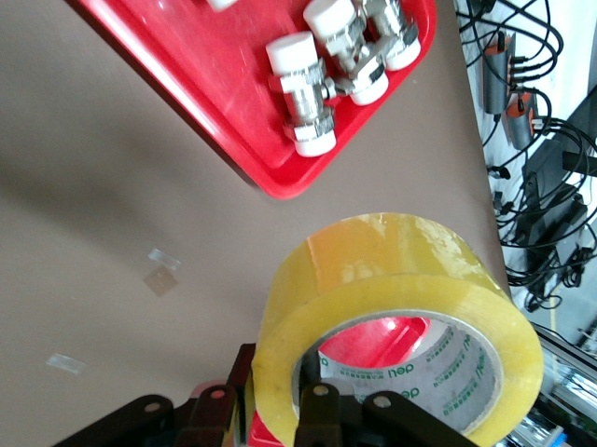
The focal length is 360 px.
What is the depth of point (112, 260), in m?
0.320
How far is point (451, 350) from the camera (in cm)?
17.5
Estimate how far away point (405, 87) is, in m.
0.434
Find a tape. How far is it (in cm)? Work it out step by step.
Position in the image: (369, 267)
Endpoints: (261, 328), (532, 330)
Size in the image = √((532 - 261)² + (330 - 328)²) = 271 px
Actual size ≈ 9.5 cm
Distance from the camera = focal length · actual size / size in the image = 360 · 9.5 / 271 = 12.6 cm
